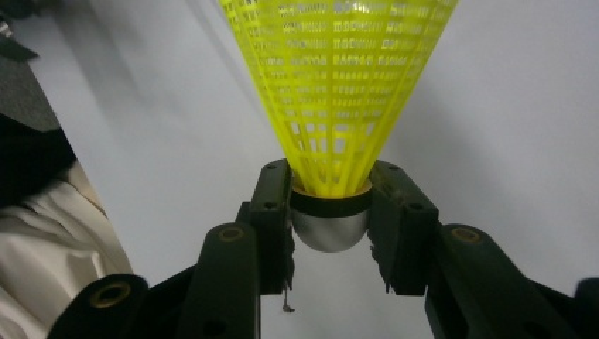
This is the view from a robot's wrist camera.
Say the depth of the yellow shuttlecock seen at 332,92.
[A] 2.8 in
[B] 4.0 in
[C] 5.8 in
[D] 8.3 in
[A]
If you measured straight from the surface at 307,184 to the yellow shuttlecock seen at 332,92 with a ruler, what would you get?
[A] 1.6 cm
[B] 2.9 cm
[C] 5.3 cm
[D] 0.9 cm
[B]
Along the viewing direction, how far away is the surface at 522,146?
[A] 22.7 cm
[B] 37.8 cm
[A]
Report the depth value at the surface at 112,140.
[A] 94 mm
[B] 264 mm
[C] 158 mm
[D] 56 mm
[B]
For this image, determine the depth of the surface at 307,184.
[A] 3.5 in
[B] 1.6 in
[A]
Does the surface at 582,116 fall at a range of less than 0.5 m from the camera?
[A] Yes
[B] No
[A]
